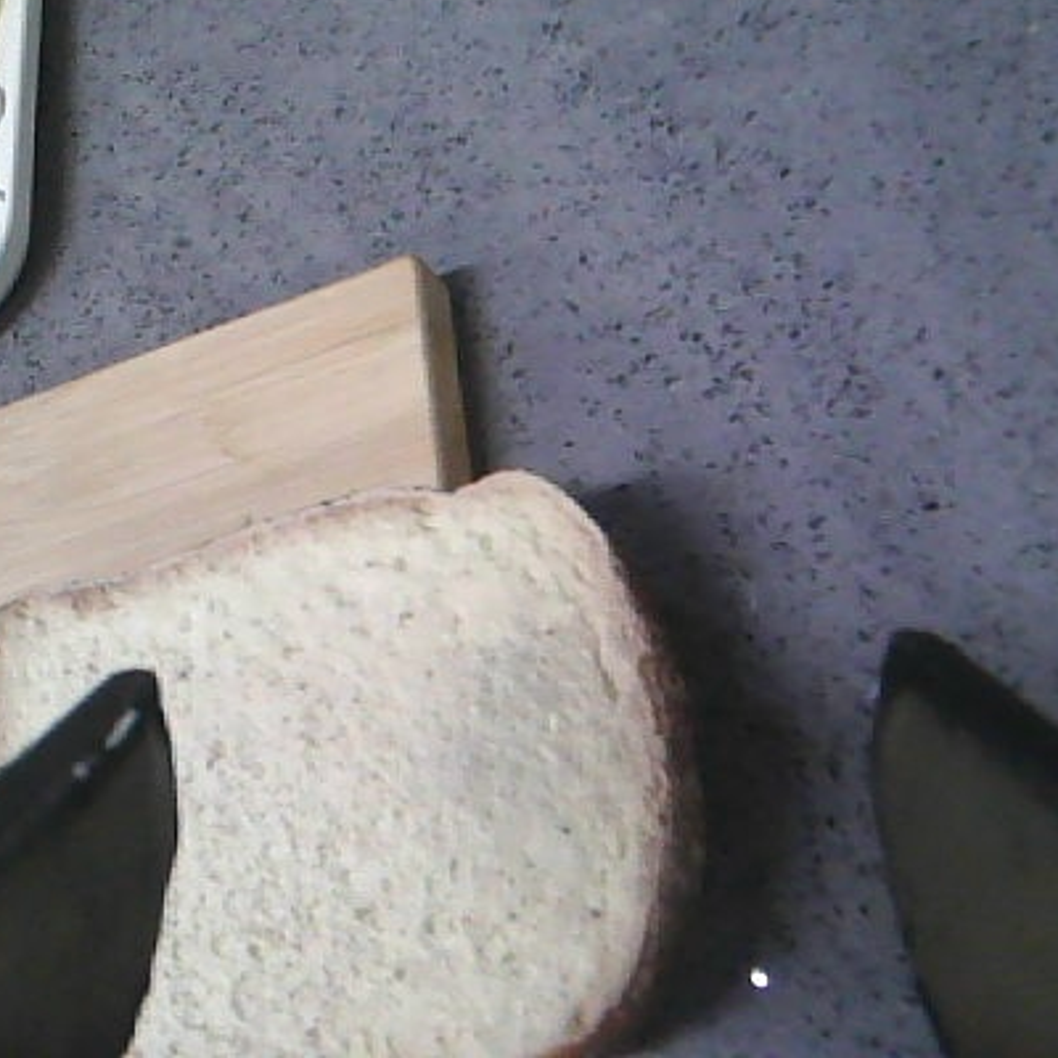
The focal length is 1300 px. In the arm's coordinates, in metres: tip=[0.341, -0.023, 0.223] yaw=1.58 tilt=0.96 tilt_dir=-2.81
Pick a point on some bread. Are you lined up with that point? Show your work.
Bread: at (387, 781)
Where the gripper would land if it went straight down: (855, 933)
Gap right in the image: about -0.067 m
Gap up in the image: about 0.024 m
Image right, in the arm's axes = (cos(yaw), sin(yaw)) = (cos(1.58), sin(1.58)) = (-0.009, 1.000)
Image up, in the arm's axes = (-sin(yaw), cos(yaw)) = (-1.000, -0.009)
Move = gap right * image right + gap up * image up = -0.067 * (-0.009, 1.000) + 0.024 * (-1.000, -0.009) = (-0.023, -0.067) m
Goal = tip + move = (0.341, -0.023) + (-0.023, -0.067) = (0.318, -0.090) m
Distance to move = sqrt((-0.023)^2 + (-0.067)^2) = 0.071 m
Lined up (within 0.02 m)? 0.071 >= 0.02, so no
